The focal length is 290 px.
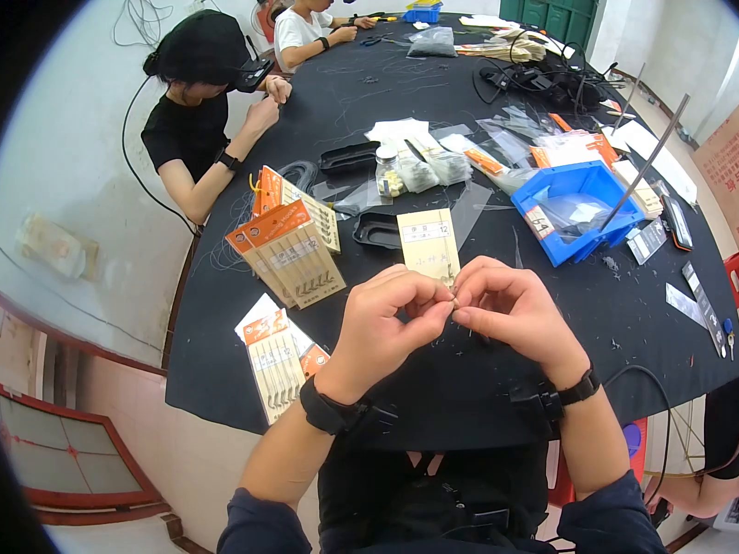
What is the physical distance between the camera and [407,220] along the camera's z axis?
352 millimetres

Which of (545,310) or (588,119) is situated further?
(588,119)

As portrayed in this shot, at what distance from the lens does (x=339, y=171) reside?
47.3cm

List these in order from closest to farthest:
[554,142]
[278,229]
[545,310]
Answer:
1. [545,310]
2. [278,229]
3. [554,142]

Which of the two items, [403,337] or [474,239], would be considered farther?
[474,239]

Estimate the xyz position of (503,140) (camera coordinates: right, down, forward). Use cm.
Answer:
(24.5, -26.7, 45.5)

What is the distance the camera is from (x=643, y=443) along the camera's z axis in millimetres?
373

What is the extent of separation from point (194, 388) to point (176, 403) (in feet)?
0.182

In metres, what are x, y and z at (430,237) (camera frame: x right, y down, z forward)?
(0.075, -0.051, 0.350)

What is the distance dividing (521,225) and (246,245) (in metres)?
0.371

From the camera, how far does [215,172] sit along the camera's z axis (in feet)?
1.584

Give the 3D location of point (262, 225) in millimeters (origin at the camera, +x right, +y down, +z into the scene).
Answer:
(-114, -55, 282)

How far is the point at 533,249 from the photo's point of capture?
1.164ft

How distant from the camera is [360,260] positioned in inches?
15.42

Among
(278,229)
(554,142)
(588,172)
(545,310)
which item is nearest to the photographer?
(545,310)

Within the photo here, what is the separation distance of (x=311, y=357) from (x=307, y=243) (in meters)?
0.140

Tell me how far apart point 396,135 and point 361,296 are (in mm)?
390

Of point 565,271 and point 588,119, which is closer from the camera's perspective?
point 565,271

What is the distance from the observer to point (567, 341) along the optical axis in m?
0.205

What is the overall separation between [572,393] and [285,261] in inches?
13.25

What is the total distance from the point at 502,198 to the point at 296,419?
1.363ft

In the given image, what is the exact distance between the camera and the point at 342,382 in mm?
232

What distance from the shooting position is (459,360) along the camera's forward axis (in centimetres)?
31.0
